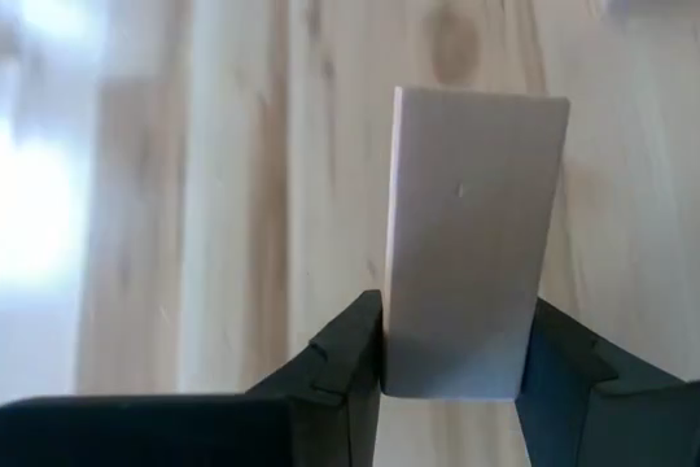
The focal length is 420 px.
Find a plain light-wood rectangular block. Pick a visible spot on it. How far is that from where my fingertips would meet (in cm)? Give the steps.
Where the fingertips would meet: pixel (442, 310), depth: about 11.0 cm
Plain light-wood rectangular block: pixel (476, 142), depth: about 7.1 cm
Forward = object depth - fingertip depth = 7.1 - 11.0 = -3.9 cm
Right of the fingertips: about 0.2 cm
Down from the fingertips: about -3.5 cm
Total distance = sqrt(forward^2 + right^2 + down^2) = sqrt((-3.9)^2 + 0.2^2 + (-3.5)^2) = 5.2 cm
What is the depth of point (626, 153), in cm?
14.0
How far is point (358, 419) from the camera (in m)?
0.07
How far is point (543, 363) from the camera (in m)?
0.07
